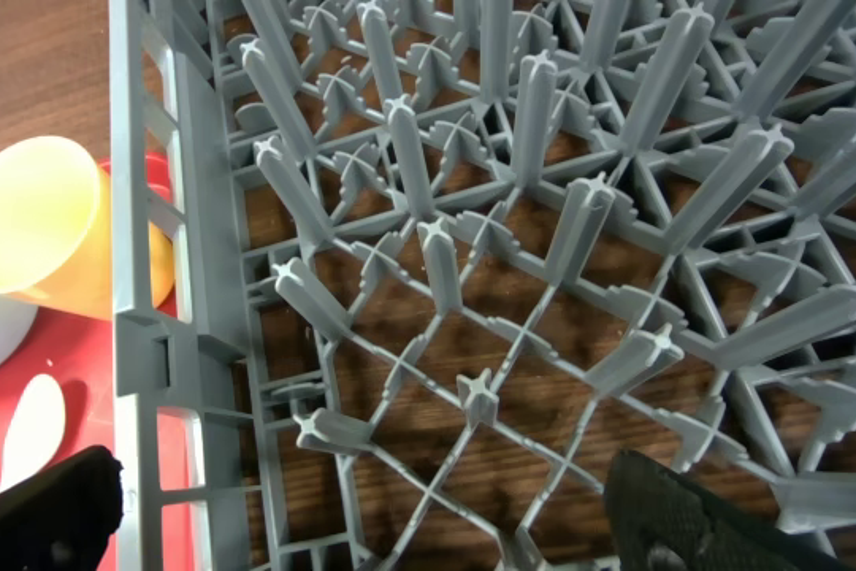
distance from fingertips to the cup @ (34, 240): 239 millimetres
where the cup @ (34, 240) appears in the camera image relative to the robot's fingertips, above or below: above
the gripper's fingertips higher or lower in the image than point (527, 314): lower
